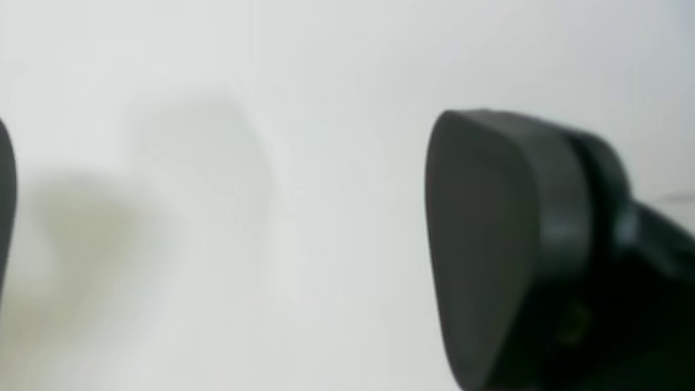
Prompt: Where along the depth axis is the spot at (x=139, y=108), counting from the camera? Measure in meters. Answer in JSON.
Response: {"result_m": 0.175}

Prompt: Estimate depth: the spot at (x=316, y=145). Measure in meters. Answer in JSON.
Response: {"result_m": 0.178}

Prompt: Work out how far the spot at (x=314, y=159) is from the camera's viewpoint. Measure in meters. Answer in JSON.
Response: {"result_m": 0.178}

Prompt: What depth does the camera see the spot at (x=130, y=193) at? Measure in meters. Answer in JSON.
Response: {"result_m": 0.172}

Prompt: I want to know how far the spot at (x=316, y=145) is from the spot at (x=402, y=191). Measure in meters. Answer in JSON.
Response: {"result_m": 0.025}

